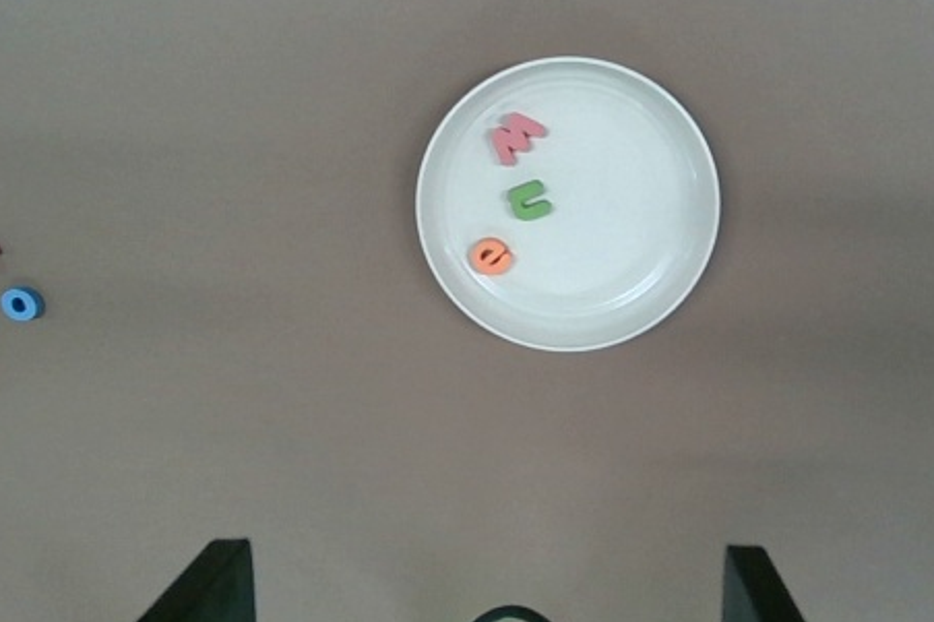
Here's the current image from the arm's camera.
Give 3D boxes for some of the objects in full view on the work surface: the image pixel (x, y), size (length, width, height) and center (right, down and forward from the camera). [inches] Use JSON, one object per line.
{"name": "white plate", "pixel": [565, 203], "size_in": [7.6, 7.6, 0.7], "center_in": [2.6, -2.7, 20.9]}

